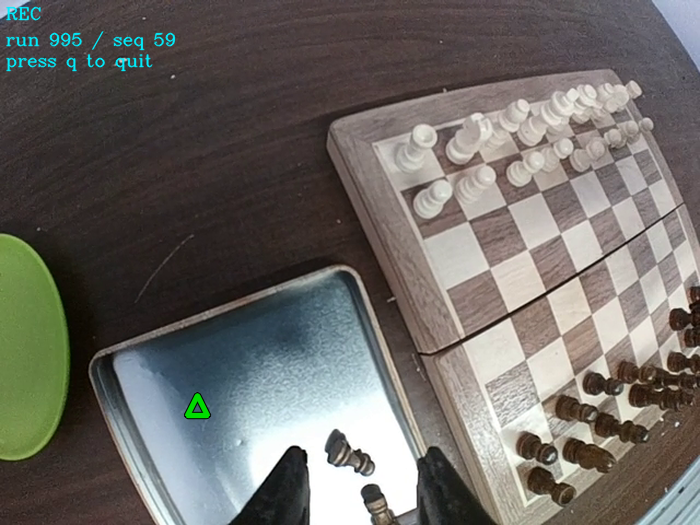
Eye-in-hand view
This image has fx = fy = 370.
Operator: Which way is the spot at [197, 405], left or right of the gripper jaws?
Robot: left
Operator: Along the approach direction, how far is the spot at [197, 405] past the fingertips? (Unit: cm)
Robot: approximately 7.6 cm
